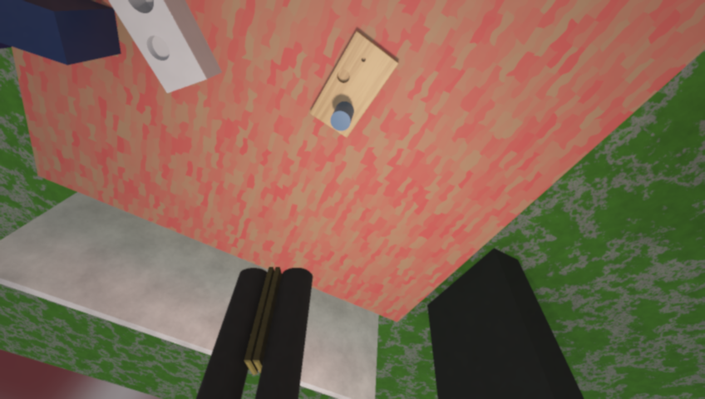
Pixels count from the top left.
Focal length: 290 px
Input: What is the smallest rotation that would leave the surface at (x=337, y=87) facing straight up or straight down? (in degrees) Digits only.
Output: 0
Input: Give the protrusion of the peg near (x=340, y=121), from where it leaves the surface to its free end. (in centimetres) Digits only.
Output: 3.8
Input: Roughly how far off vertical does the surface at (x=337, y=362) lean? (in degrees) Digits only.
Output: 0
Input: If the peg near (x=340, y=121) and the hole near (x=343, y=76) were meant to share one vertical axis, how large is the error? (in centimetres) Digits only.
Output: 4.2
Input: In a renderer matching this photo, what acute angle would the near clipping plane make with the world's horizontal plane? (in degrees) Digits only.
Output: 36
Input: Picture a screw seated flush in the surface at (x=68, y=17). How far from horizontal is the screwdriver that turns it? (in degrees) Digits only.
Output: 0
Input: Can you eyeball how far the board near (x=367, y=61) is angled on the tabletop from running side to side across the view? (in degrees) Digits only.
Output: 57
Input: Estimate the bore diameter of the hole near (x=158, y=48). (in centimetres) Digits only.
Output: 2.6
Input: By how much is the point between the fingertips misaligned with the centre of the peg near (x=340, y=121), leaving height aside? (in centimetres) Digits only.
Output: 3.6
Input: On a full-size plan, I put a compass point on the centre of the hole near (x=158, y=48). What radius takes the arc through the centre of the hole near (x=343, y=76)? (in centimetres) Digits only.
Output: 21.0
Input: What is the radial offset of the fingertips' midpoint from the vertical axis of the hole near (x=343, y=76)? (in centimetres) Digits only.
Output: 1.8
